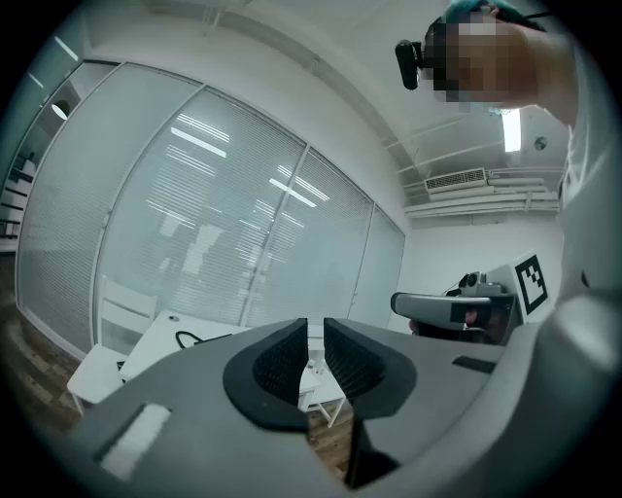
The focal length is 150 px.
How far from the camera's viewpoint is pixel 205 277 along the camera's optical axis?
0.823m

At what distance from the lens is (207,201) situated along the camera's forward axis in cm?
82.0

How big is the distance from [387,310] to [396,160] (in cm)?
246.3

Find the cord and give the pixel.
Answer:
(179, 335)

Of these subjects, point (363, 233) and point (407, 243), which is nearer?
point (363, 233)

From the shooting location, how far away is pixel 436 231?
2026 millimetres

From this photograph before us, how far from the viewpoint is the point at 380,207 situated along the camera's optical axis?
1814 millimetres

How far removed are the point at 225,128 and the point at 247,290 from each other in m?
1.228

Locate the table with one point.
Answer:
[160,340]

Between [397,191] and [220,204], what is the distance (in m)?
2.475

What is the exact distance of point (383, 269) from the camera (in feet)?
6.111

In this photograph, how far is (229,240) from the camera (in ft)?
2.991

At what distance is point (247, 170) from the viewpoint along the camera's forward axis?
95.4 centimetres

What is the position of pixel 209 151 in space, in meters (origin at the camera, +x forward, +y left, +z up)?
(0.792, 0.718, 0.680)

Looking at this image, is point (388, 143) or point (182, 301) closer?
point (182, 301)

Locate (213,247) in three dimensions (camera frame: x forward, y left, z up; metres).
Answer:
(0.852, 0.643, 0.005)

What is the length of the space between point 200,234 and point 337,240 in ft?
3.734

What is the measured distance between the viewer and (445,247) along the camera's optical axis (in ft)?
6.075

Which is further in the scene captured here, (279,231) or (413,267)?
(413,267)
